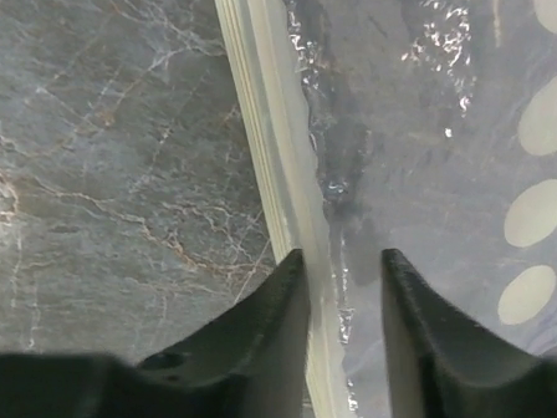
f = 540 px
Q1. How much extra depth does point x=413, y=148 have over point x=214, y=46? In m, please. No need to be exact.
A1. Approximately 0.03 metres.

Q2. How much extra depth does point x=403, y=192 have over point x=64, y=37? In m, please. No need to be exact.
A2. Approximately 0.05 metres.

Q3. How much extra depth does point x=373, y=268 have over point x=241, y=223? In m, please. No need to be exact.
A3. Approximately 0.02 metres.

